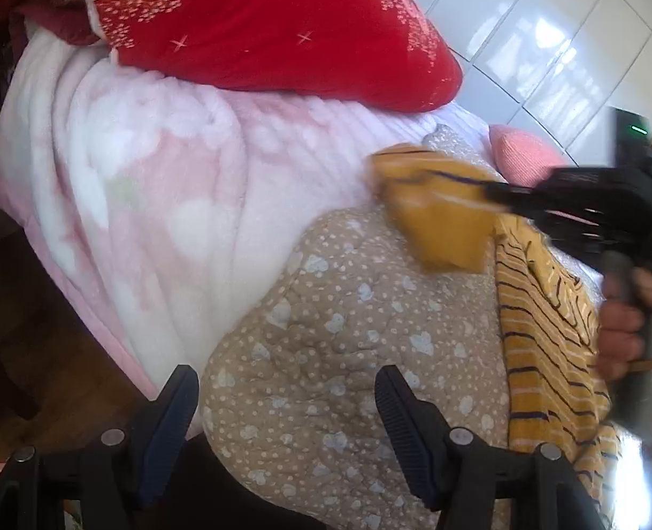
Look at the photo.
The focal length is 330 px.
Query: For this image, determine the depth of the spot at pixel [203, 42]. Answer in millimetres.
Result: The spot at pixel [203, 42] sits about 252 millimetres away.
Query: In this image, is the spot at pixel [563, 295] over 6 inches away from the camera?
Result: yes
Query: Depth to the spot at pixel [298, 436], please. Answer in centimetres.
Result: Close to 19.8 centimetres.
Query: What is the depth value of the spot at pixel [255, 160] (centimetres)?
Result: It's about 24.4 centimetres away.
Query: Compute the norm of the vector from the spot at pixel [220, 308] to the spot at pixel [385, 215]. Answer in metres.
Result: Around 0.167 metres.
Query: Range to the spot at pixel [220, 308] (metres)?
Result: 0.203 metres.
